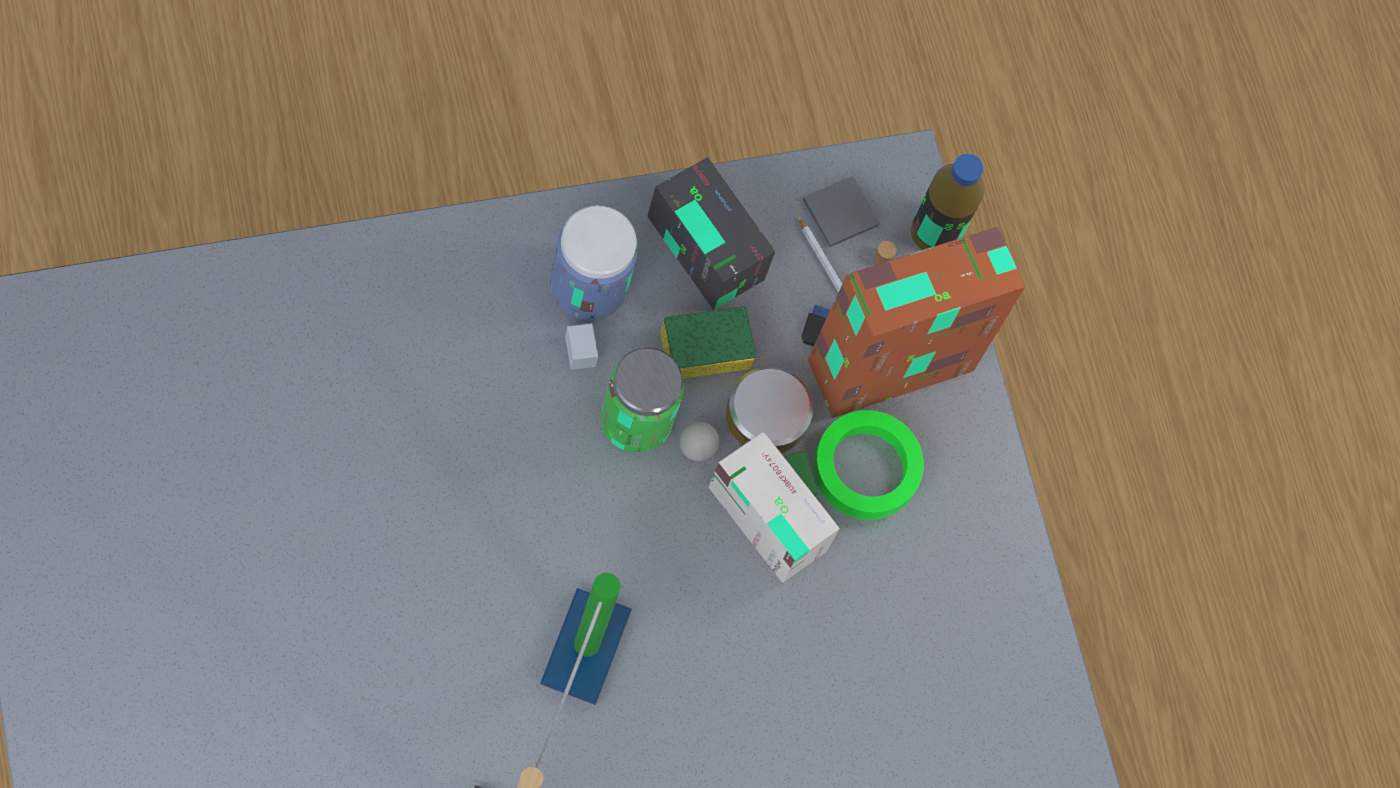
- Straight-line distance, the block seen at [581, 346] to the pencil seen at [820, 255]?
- Straight line: 0.9 ft.
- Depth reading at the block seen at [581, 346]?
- 9.2 ft or so.
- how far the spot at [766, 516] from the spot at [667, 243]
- Best guess: 1.1 ft.
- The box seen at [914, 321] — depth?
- I'd estimate 8.7 ft.
